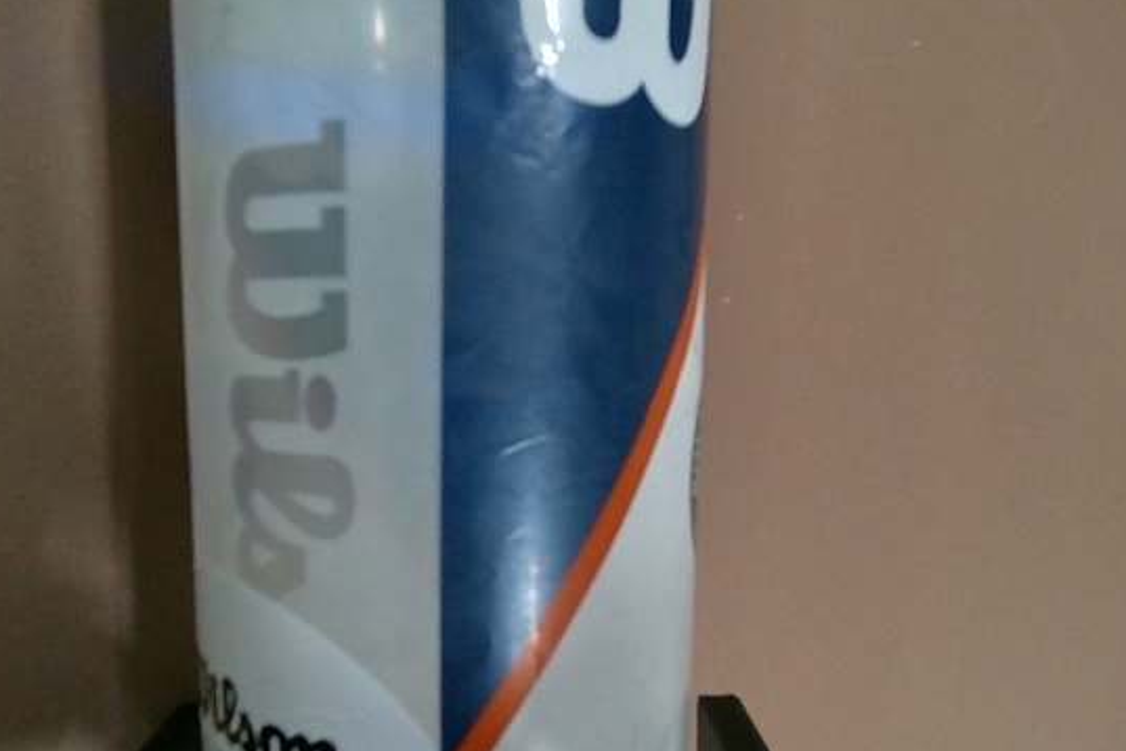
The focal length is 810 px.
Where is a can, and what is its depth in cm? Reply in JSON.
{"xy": [439, 118], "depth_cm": 9.3}
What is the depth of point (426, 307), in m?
0.097
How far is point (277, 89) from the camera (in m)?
0.096
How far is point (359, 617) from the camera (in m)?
0.103
